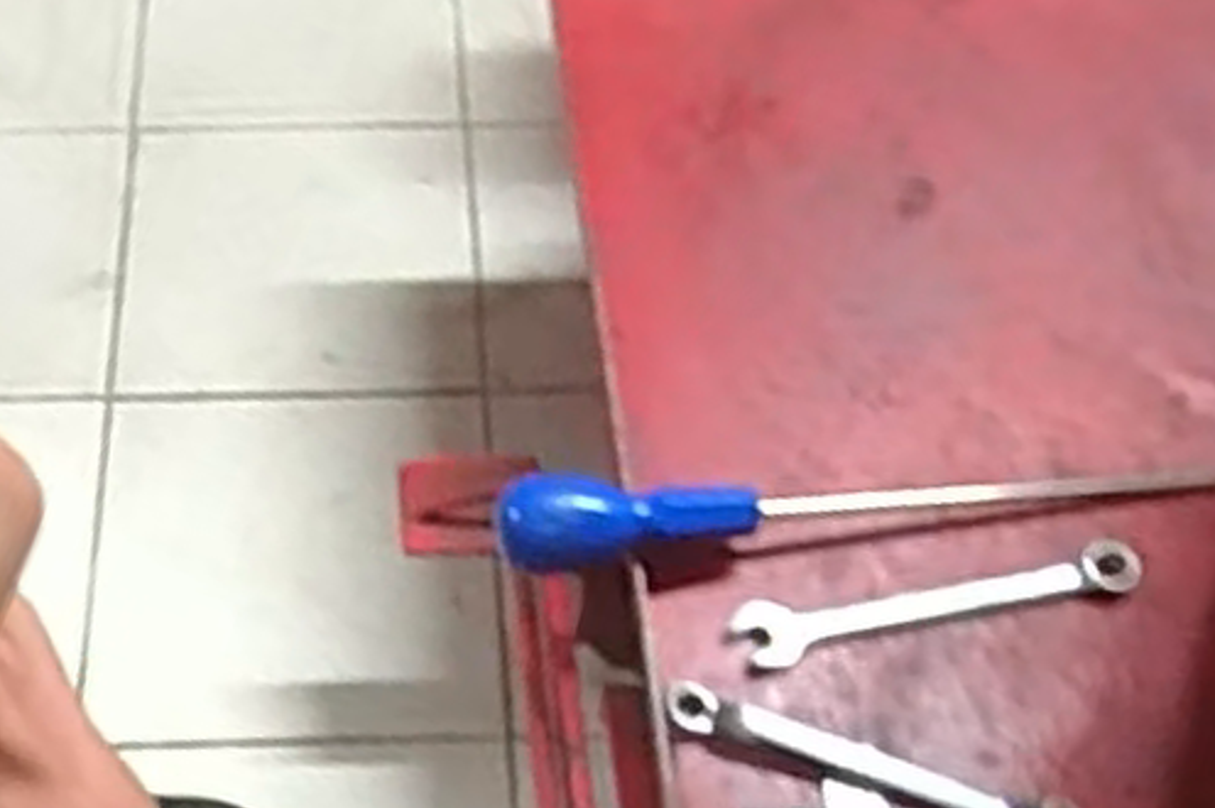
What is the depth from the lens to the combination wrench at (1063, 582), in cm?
58.6
